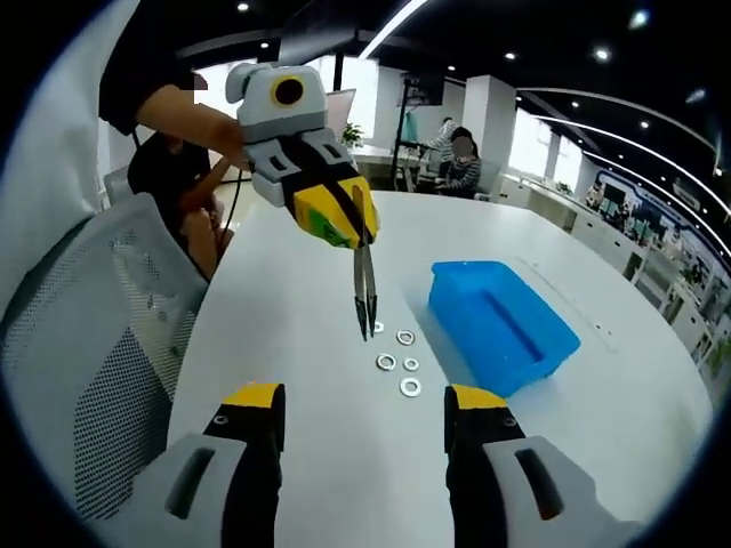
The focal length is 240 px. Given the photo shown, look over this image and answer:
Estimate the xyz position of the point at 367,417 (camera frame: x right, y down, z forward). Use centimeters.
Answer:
(0.1, 10.8, 16.6)

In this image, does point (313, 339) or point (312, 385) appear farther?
point (313, 339)

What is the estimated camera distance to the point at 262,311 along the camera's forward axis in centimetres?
25.1

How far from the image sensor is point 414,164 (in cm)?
207.7

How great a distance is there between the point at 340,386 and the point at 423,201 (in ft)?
2.112

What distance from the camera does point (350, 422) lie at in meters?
0.160

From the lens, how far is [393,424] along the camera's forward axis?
0.162m

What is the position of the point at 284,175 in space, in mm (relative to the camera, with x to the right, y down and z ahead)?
(-54, -68, 143)

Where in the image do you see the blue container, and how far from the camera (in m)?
(503,321), 0.271 m

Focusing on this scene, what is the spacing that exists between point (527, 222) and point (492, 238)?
37.7 cm

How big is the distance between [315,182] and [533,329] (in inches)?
11.07

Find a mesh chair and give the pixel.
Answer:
(104, 344)

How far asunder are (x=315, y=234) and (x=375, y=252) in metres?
0.247

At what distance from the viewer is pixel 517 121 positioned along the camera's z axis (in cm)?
345.2

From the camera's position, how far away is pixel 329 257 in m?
0.364

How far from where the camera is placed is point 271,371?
0.189 meters

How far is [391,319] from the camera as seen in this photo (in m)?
0.264

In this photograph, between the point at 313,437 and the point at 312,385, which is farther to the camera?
the point at 312,385

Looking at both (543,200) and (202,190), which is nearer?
(202,190)
